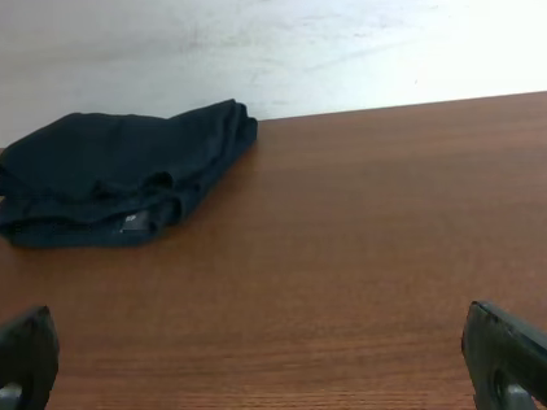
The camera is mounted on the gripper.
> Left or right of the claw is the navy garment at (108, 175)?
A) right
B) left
B) left
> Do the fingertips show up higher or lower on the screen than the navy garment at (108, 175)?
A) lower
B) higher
A) lower
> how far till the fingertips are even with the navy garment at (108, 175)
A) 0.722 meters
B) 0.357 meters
B) 0.357 meters
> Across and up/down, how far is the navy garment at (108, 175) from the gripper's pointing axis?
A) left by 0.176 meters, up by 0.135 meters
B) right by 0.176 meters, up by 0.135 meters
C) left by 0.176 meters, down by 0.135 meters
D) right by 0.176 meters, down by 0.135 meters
C) left by 0.176 meters, down by 0.135 meters
